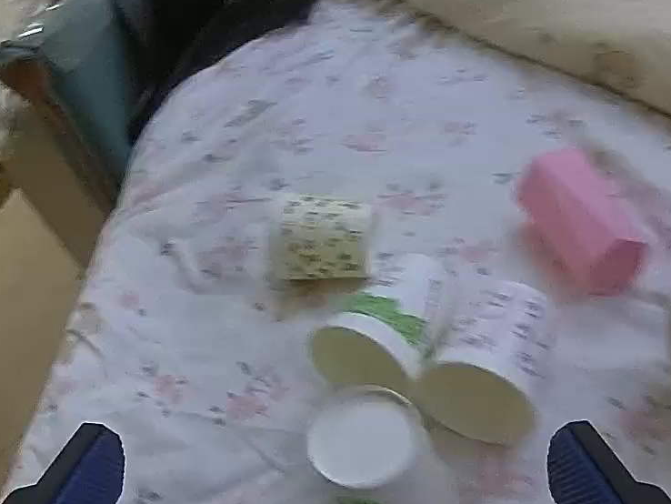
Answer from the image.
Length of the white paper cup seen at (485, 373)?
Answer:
It's about 9.0 cm long.
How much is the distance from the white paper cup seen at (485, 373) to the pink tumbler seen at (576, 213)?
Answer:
14.2 cm
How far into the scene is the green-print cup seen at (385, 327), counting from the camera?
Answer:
Around 29.9 cm.
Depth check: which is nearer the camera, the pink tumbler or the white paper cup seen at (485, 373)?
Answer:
I'd say the white paper cup.
